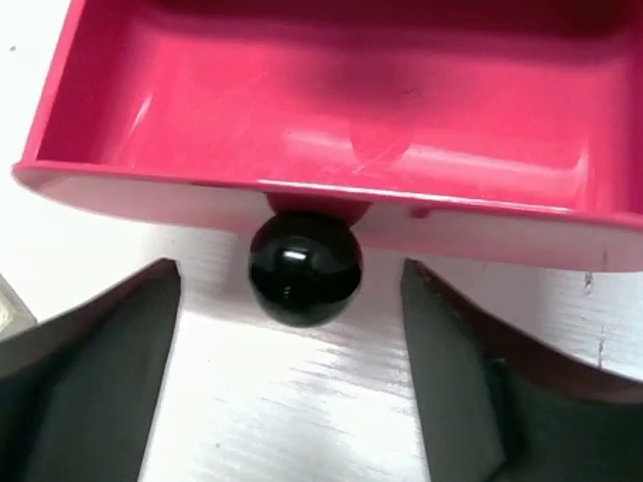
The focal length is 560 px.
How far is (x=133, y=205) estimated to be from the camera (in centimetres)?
16.2

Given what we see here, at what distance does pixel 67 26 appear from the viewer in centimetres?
16.7

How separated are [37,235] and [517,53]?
22.9 cm

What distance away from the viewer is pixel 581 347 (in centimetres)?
20.5

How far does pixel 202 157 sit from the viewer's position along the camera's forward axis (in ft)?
0.585

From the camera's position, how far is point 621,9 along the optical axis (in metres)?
0.151

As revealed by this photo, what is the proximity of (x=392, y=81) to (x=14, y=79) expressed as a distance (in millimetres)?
237

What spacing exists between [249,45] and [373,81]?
46 mm

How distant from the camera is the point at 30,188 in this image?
16.1cm

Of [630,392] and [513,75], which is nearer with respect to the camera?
[630,392]

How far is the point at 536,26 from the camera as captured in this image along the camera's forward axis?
0.164 m

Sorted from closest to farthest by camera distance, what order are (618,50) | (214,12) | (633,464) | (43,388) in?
(633,464), (43,388), (618,50), (214,12)

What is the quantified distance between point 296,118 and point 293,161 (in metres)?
0.016

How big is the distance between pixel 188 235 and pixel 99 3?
0.108 metres

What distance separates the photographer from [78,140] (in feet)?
0.556

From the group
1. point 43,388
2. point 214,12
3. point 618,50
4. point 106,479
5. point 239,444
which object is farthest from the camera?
point 239,444

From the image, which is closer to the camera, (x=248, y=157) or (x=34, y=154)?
(x=34, y=154)

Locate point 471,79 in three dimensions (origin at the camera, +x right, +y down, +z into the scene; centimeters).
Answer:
(4.6, -4.9, 16.7)

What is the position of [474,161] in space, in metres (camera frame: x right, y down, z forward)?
(0.045, -0.023, 0.162)

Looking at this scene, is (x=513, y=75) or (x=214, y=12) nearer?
(x=513, y=75)

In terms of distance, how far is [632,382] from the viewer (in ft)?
0.252

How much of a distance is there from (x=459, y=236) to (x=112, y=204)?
0.332 feet

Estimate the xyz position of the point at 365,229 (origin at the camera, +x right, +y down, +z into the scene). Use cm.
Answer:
(1.1, -0.3, 14.4)
